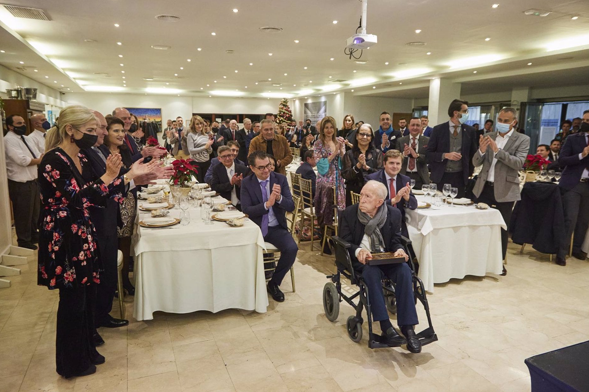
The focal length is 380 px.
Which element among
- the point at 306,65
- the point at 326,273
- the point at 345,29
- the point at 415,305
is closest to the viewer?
the point at 415,305

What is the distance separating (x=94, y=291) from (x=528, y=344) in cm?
329

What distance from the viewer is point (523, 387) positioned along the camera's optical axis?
2.45 meters

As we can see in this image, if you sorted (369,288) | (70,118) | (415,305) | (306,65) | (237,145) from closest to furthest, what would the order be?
(70,118)
(369,288)
(415,305)
(237,145)
(306,65)

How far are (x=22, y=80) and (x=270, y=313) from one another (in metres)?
14.0

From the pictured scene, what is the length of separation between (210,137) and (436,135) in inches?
163

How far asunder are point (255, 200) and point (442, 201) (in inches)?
86.7

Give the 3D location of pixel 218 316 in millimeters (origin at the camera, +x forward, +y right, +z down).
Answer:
(3386, -685, 1088)

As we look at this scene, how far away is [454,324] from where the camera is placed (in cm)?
326

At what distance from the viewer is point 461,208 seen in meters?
4.07

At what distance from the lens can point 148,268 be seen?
301 cm

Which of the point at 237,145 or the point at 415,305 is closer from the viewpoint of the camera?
the point at 415,305

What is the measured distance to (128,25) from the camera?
7577 mm

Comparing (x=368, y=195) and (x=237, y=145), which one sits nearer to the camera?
(x=368, y=195)

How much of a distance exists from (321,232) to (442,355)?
2661mm

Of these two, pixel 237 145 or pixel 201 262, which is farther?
pixel 237 145

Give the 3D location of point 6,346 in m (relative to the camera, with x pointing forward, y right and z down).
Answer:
(2.90, -2.22, 1.16)

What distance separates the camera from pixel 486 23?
23.9 feet

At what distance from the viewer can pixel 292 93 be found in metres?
23.5

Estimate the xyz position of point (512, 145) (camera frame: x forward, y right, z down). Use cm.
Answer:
(424, 246, -57)

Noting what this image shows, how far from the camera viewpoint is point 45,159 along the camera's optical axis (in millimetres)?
2197

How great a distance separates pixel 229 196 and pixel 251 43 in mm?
5870

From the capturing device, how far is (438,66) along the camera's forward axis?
12502 mm
